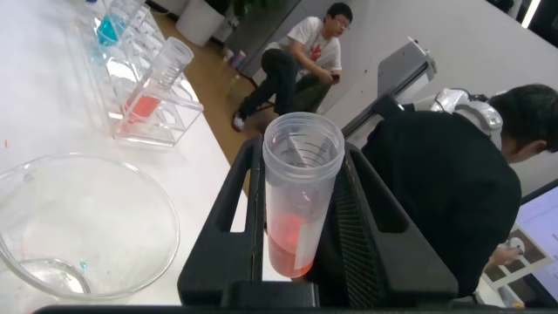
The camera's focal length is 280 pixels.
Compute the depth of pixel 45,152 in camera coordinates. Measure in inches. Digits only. 9.8
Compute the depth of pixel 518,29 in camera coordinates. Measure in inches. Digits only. 87.2
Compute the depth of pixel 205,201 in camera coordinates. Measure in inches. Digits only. 13.8
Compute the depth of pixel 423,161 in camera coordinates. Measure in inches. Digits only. 29.3
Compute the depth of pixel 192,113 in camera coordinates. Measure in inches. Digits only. 18.2
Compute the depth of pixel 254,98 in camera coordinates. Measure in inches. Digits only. 87.2
